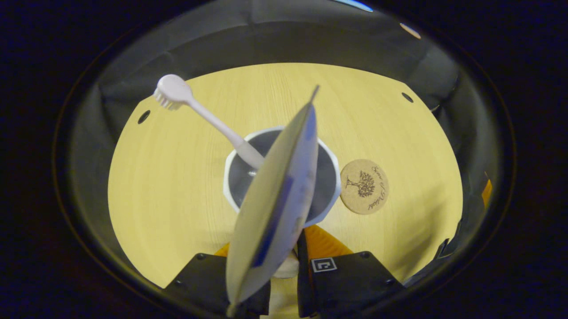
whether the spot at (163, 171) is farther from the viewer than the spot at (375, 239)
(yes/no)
Yes
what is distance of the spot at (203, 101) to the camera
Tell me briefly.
The depth of the spot at (203, 101) is 28.5 centimetres.
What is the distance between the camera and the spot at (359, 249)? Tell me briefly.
The distance from the camera to the spot at (359, 249) is 16.4 centimetres.
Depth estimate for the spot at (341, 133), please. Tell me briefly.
Along the camera's viewing axis, the spot at (341, 133) is 24.9 centimetres out.
